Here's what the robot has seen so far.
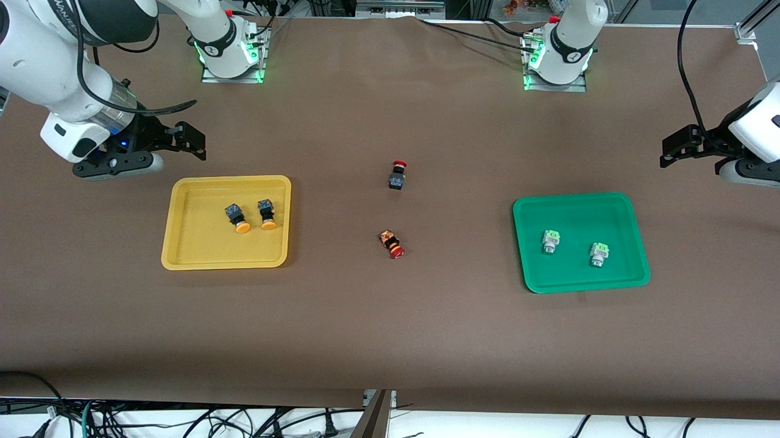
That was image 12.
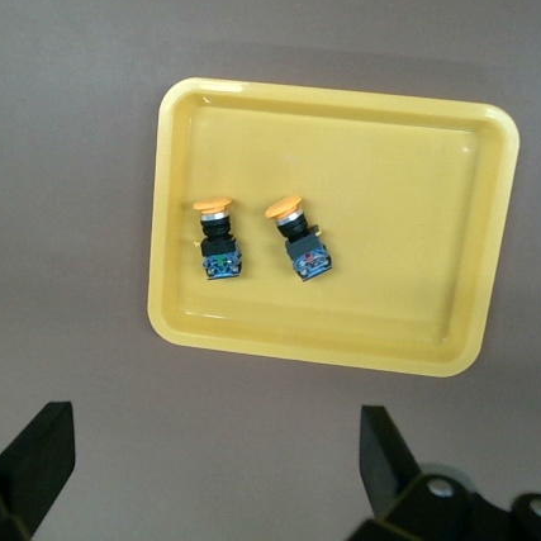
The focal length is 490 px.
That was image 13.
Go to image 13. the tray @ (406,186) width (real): 332 mm
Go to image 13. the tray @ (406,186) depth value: 483 mm
